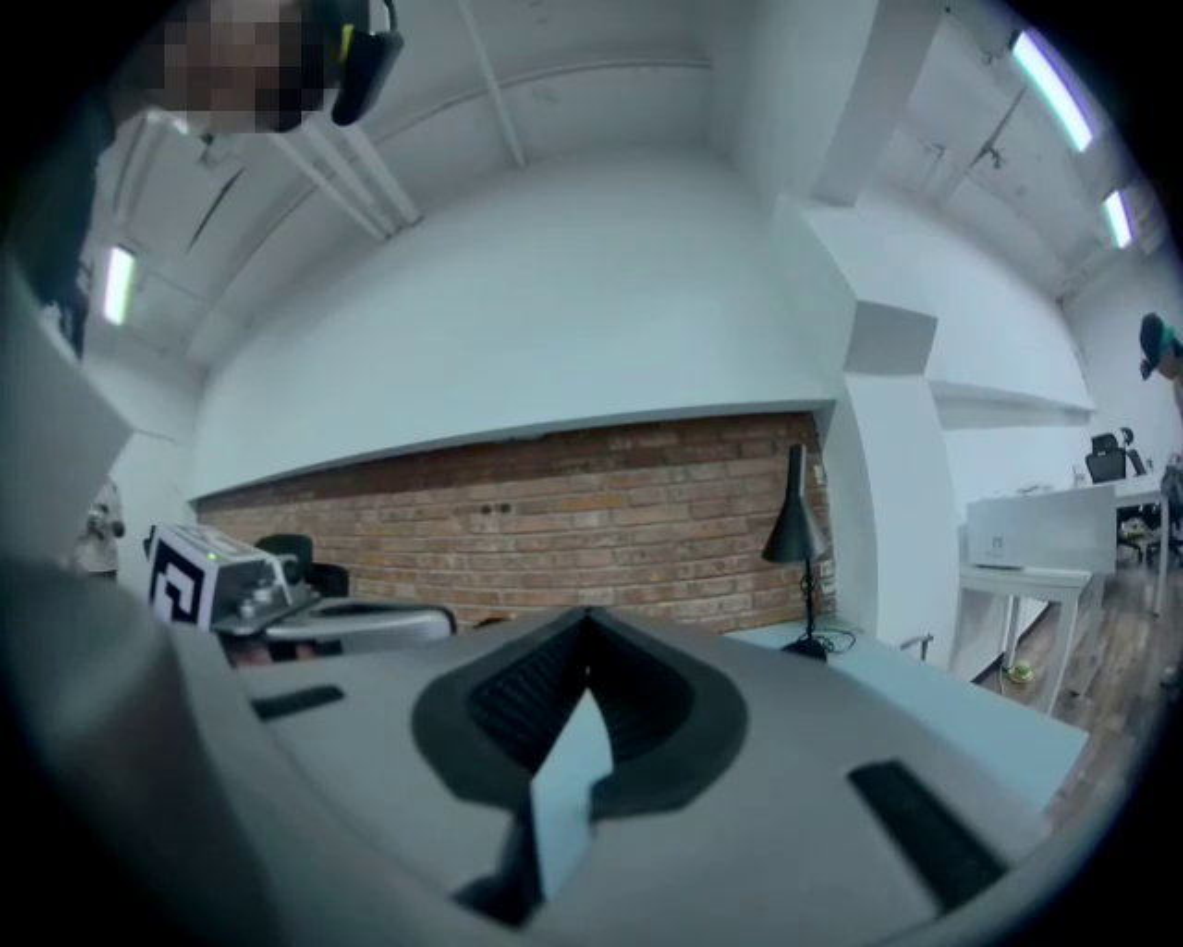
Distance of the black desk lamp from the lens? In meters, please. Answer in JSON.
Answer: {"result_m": 0.479}
